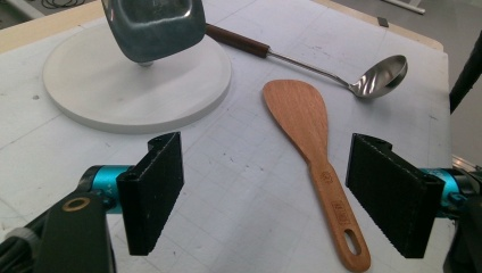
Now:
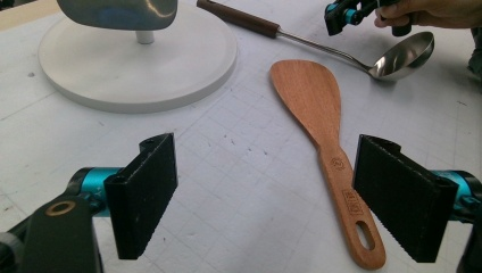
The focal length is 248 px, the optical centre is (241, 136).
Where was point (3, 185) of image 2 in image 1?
[18, 207]
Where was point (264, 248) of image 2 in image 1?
[264, 257]
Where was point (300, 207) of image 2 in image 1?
[295, 218]
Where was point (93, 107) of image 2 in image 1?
[99, 128]
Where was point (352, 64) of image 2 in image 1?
[337, 82]
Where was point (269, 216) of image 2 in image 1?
[268, 228]
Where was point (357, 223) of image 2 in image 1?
[345, 231]
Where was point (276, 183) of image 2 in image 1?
[273, 197]
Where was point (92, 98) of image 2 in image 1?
[98, 120]
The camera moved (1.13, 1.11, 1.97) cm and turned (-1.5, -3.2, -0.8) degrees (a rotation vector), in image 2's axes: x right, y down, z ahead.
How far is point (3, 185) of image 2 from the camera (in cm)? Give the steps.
Match in image 1: (18, 207)
Lens distortion: small
Corrected for the turn = (18, 207) rotated by (1.5, 3.2, 0.8) degrees = (42, 194)
Shift in x = 42 - 3 = 39 px
Pixels from centre = 42 - 241 = -199 px
Depth = (focal length * move right - pixels from centre * move ahead) / shift = (248 * 1.13 - (-199) * 1.97) / 39 = (280.24 - (-392.03)) / 39 = 672.27 / 39 = 17.2 cm
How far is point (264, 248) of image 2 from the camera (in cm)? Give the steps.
Match in image 1: (264, 257)
Lens distortion: small
Corrected for the turn = (264, 257) rotated by (1.5, 3.2, 0.8) degrees = (276, 250)
Shift in x = 276 - 264 = 12 px
Pixels from centre = 276 - 241 = 35 px
Depth = (focal length * move right - pixels from centre * move ahead) / shift = (248 * 1.13 - 35 * 1.97) / 12 = (280.24 - 68.95) / 12 = 211.29 / 12 = 17.6 cm
